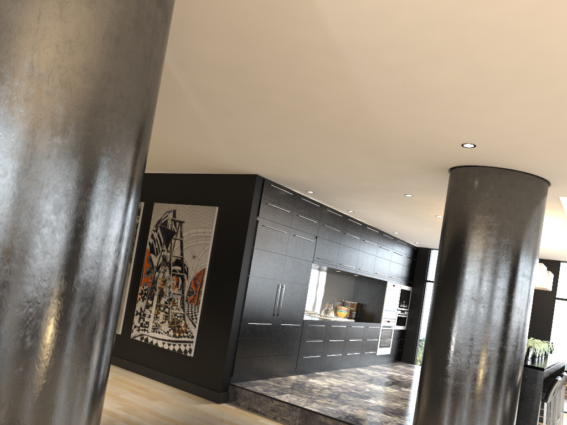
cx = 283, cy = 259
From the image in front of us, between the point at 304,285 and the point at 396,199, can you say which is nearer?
the point at 396,199

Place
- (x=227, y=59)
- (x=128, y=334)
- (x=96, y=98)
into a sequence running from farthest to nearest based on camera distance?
(x=128, y=334) > (x=227, y=59) > (x=96, y=98)

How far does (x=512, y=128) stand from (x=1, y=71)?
302cm

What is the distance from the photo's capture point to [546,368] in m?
5.27

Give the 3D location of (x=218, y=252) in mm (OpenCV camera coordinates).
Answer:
(-791, -82, 5991)

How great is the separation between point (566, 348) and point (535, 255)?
19.5 ft

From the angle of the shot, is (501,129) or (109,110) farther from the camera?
(501,129)

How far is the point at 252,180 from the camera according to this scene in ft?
19.2

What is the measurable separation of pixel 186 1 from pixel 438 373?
327cm

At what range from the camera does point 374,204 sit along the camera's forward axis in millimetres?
6539

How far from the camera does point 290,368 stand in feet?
22.6

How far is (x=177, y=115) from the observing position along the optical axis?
4048mm

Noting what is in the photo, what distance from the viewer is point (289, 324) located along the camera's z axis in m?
6.68

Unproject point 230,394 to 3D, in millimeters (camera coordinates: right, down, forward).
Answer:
(-627, 1601, 5793)

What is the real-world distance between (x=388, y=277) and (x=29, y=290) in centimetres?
884

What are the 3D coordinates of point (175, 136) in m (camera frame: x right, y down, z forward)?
(-1.04, -1.18, 4.71)

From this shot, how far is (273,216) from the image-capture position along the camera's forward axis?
6143 millimetres

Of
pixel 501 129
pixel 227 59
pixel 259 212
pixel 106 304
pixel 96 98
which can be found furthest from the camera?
pixel 259 212

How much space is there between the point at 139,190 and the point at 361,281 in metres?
8.69

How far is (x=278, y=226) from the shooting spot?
629 centimetres

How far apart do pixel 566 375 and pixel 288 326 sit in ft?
12.4

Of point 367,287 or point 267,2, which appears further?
point 367,287

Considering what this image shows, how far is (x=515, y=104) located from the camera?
9.16ft
